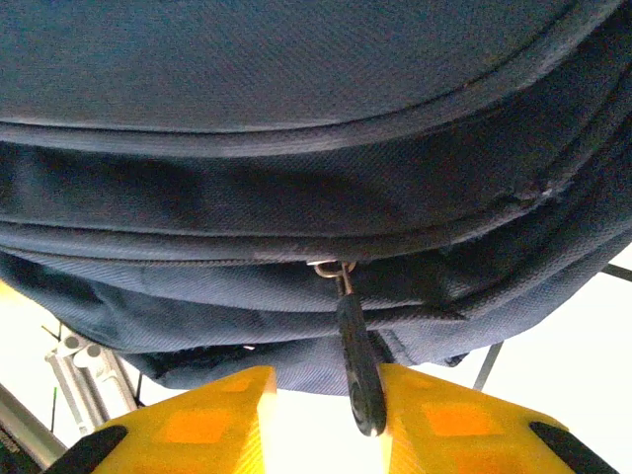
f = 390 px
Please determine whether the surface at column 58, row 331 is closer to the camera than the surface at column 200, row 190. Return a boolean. false
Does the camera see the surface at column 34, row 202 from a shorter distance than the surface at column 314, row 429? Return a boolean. true
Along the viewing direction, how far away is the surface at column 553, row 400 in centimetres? 15.4 centimetres
